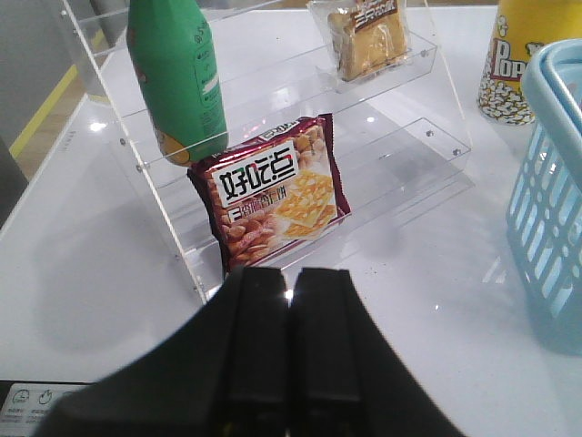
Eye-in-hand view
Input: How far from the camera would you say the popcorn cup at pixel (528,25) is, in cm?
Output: Roughly 50.0 cm from the viewpoint.
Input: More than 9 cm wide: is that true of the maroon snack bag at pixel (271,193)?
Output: Yes
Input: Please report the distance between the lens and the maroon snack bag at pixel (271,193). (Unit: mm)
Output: Somewhere near 406 mm.
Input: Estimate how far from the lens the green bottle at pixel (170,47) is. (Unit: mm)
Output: 333 mm from the camera.
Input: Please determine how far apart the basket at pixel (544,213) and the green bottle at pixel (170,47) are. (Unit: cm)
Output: About 33.1 cm, straight-line.
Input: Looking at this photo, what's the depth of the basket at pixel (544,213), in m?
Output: Roughly 0.379 m.
